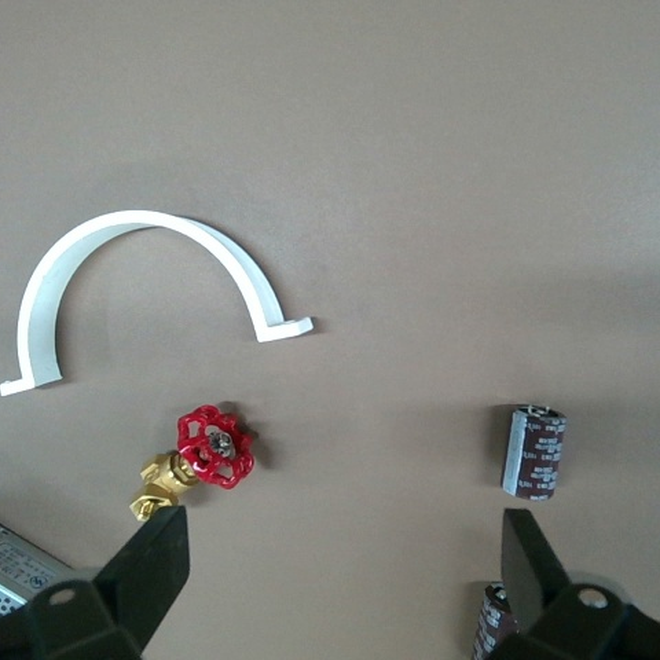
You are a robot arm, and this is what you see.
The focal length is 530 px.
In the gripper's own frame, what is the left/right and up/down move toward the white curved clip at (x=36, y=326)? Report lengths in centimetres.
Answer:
left 20.4 / up 5.3
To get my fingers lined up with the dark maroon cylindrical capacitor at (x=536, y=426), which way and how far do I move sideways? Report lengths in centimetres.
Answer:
right 9.4
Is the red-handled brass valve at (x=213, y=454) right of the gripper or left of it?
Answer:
left
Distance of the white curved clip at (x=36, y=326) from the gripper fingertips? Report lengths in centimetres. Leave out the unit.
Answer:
27.1
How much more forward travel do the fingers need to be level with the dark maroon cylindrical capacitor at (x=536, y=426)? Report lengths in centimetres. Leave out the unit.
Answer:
11.9
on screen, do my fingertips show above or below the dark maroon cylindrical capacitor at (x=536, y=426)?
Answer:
below
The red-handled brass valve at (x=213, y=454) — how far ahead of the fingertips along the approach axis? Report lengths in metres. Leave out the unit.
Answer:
0.132
